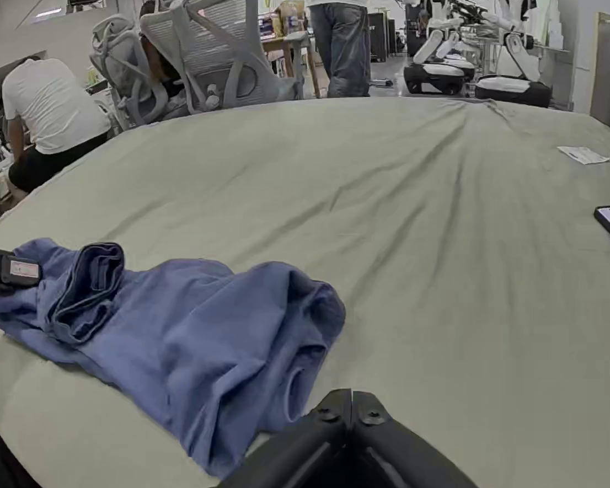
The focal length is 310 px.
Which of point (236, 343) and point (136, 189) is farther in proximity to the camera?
point (136, 189)

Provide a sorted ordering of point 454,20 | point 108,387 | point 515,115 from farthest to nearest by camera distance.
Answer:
point 454,20 > point 515,115 > point 108,387

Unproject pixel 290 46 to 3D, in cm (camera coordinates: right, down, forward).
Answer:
(-10.0, -94.9, 133.1)

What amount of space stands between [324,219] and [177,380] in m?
0.24

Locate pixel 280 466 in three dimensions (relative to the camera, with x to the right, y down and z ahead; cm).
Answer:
(-0.8, 5.3, 6.4)

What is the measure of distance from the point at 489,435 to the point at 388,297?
13.8 centimetres

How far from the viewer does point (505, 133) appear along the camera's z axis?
552 millimetres

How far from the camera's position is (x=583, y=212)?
0.976 ft

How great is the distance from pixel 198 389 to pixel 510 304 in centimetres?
24.7

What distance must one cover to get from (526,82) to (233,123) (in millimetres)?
2637

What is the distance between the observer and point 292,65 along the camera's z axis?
4.703ft

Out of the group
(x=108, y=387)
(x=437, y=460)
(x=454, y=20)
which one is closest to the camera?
(x=437, y=460)

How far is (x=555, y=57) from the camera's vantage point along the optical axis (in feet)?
6.99

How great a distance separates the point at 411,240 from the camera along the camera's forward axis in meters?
0.31

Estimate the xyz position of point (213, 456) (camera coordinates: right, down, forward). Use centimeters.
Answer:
(-6.2, 13.0, 16.2)

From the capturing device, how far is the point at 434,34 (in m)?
2.85

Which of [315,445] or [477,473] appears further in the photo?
[477,473]

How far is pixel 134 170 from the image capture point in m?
0.71

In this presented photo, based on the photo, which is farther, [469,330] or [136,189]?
[136,189]

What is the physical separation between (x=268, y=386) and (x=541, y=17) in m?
3.82

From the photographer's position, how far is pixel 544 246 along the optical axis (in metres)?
0.27

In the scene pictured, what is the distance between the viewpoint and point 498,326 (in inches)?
8.14

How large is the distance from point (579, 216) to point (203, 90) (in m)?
1.37
